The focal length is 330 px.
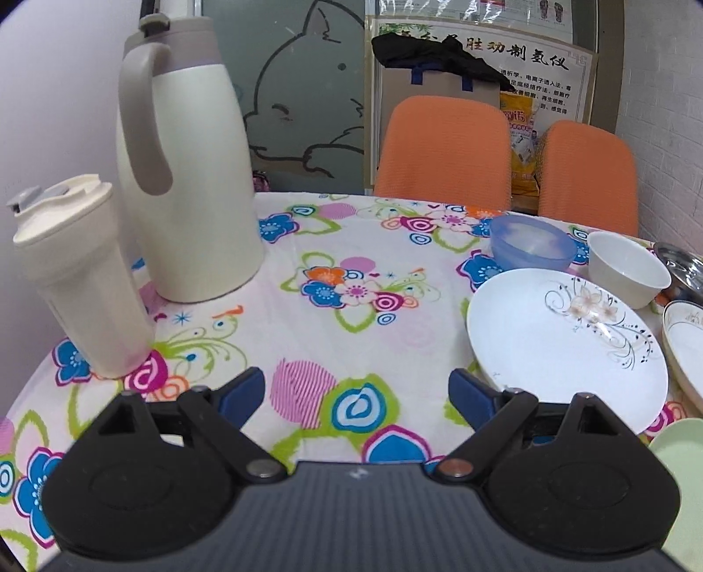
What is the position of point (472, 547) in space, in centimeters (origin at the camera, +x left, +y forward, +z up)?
(-1.7, 3.8, -4.0)

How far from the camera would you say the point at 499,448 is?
0.07 meters

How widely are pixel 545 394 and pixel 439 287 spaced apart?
14.4 centimetres

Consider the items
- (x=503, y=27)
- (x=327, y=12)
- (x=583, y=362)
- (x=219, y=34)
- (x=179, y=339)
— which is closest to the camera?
(x=583, y=362)

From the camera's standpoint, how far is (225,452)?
0.06 meters

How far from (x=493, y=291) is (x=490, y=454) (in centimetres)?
21.4

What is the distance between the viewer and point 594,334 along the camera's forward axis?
0.24 meters

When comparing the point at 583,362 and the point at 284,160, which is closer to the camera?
the point at 583,362

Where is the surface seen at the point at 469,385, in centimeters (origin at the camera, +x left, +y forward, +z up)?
(-4.1, 11.9, -3.6)

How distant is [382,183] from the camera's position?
0.88 m

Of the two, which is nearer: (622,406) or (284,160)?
(622,406)

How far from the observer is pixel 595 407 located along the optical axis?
0.247 feet

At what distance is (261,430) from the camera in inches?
7.37

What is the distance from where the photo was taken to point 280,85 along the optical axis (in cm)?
125.0

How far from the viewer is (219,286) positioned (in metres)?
0.29

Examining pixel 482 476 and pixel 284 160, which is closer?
pixel 482 476

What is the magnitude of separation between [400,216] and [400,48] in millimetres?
905

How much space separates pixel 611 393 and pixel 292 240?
0.37 m

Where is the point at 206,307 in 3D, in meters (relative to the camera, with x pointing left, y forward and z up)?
(0.148, 0.284, -0.014)

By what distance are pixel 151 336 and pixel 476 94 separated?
1.18 meters

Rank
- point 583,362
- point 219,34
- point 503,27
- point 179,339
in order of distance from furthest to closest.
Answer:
point 219,34 > point 503,27 > point 179,339 > point 583,362

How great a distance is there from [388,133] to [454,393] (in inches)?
34.30

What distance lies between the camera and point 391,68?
957 millimetres
